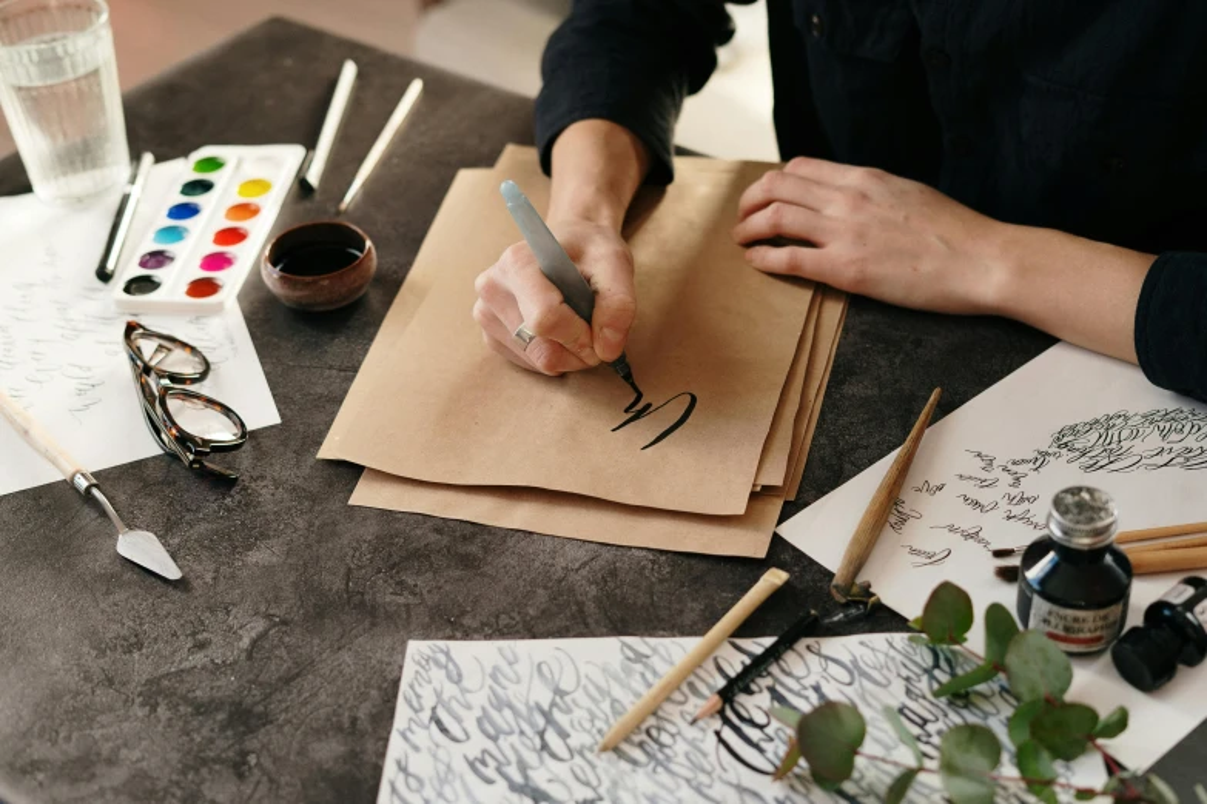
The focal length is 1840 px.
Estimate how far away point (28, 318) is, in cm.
113.3
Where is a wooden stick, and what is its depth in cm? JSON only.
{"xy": [879, 510], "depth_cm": 95.8}
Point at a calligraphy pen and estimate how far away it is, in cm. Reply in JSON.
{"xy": [557, 265], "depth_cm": 103.7}
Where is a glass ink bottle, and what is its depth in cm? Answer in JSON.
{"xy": [1076, 573], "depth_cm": 86.1}
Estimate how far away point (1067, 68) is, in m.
1.120
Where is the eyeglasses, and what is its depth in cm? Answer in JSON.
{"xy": [178, 404], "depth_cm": 106.0}
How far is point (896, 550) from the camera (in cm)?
95.2
